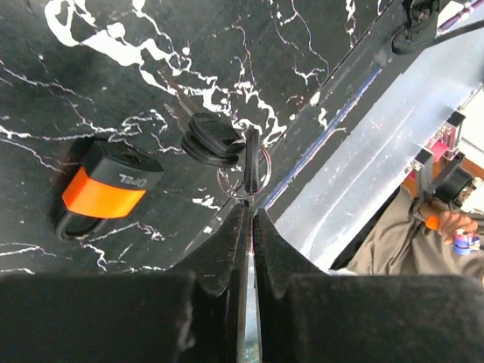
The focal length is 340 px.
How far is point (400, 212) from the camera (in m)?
1.118
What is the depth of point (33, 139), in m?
0.171
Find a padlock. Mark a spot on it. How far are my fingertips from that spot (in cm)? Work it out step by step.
Where the fingertips would meet: pixel (250, 210), depth ≈ 14.9 cm
Padlock: pixel (115, 174), depth ≈ 18.9 cm
Forward = object depth - fingertip depth = 18.9 - 14.9 = 4.0 cm
Right of the fingertips ≈ -7.4 cm
Down from the fingertips ≈ -1.4 cm
Total distance = sqrt(forward^2 + right^2 + down^2) = sqrt(4.0^2 + (-7.4)^2 + (-1.4)^2) = 8.5 cm
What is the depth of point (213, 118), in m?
0.141
